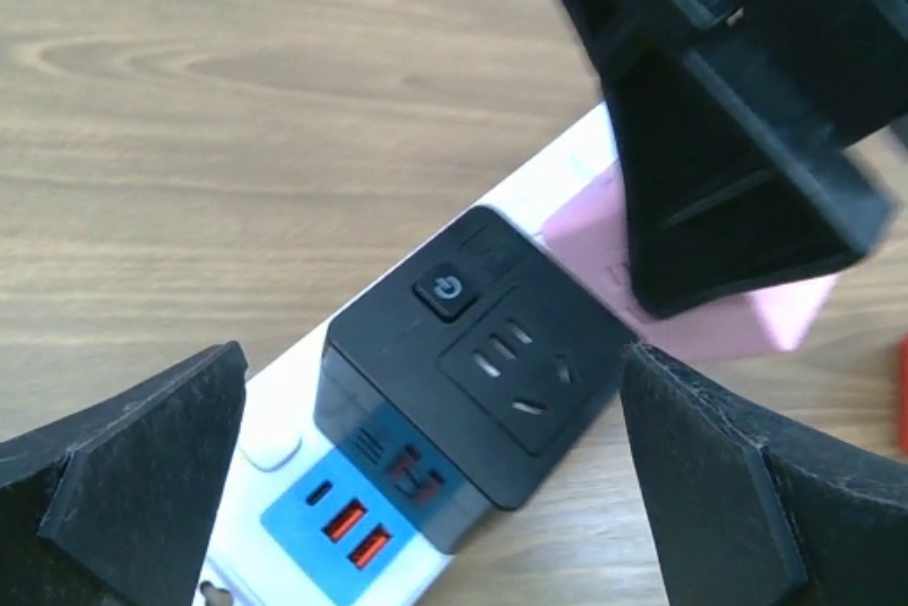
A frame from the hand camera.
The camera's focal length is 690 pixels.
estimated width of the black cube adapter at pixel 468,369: 77 millimeters
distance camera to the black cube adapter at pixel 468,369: 158 millimeters
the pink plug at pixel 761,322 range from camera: 180 millimeters
